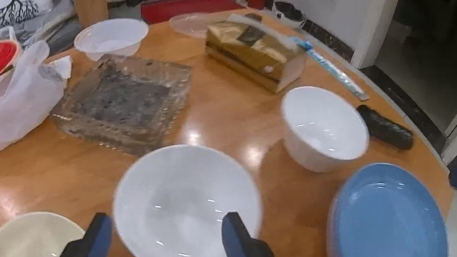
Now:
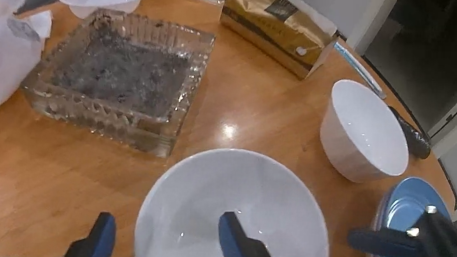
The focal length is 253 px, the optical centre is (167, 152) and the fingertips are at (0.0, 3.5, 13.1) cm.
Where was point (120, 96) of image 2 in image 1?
[122, 119]
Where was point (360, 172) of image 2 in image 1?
[313, 161]
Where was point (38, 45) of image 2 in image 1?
[61, 84]
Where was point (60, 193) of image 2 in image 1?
[76, 187]
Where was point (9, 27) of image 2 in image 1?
[39, 72]
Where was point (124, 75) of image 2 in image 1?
[126, 103]
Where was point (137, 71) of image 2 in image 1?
[135, 100]
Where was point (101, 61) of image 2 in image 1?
[109, 95]
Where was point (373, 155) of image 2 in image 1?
[334, 147]
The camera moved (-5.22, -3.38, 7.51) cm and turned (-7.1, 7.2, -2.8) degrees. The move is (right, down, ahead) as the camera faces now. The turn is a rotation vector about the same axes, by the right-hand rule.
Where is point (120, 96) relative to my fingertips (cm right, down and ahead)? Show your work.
Match in image 1: (122, 119)
Lens distortion: small
Corrected for the turn = (122, 119) rotated by (7.1, -7.2, 2.8) degrees = (89, 82)
Parallax in x = 89 − 120 = -31 px
Pixels from centre = 89 − 167 = -78 px
Depth = (focal length × move right − pixels from centre × move ahead) / parallax = (253 × (-5.22) − (-78) × 7.51) / (-31) = (-1320.66 − (-585.78)) / (-31) = -734.88 / (-31) = 23.7 cm
Right of the camera ≈ -4.5 cm
Down from the camera ≈ -5.4 cm
Offset = (right, down, depth) − fingertips = (-4.5, -5.4, 23.7) − (0.0, 3.5, 13.1) = (-4.5, -8.9, 10.6) cm
Would the fingertips close on that exact spot? no
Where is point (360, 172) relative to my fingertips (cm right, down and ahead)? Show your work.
Match in image 1: (313, 161)
Lens distortion: too large to triangulate
Estimated depth ≈ 18.7 cm
Right of the camera ≈ 18.4 cm
Down from the camera ≈ 1.9 cm
Offset = (right, down, depth) − fingertips = (18.4, 1.9, 18.7) − (0.0, 3.5, 13.1) = (18.4, -1.6, 5.6) cm
Would the fingertips close on that exact spot? no
